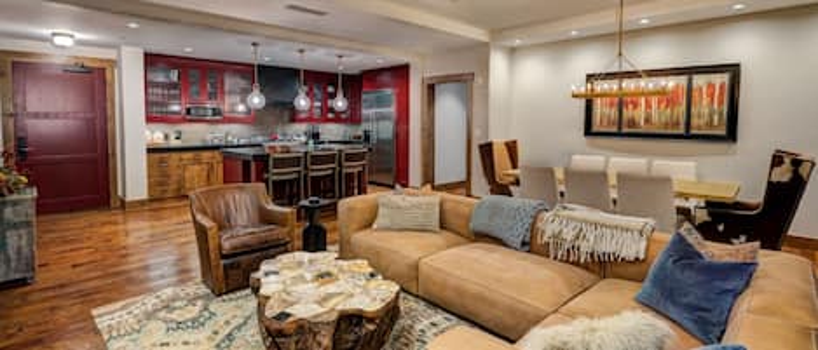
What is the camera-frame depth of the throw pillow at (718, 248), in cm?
212.4
